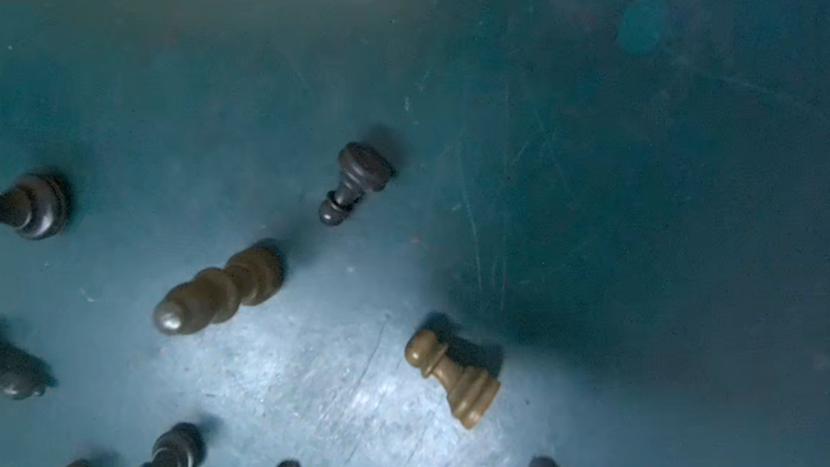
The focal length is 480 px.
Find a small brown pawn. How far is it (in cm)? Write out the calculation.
Position in the image: (470, 385)
Endpoints: (406, 346), (487, 409)
Apparent size = √((487 - 406)² + (409 - 346)²) = 103 px
Real size ≈ 2.8 cm
Distance = focal length · real size / apparent size = 480 · 2.8 / 103 = 13.0 cm
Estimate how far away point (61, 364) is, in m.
0.18
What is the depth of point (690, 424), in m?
0.14
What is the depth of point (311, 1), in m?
0.15
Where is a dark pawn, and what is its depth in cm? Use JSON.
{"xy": [31, 207], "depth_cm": 15.9}
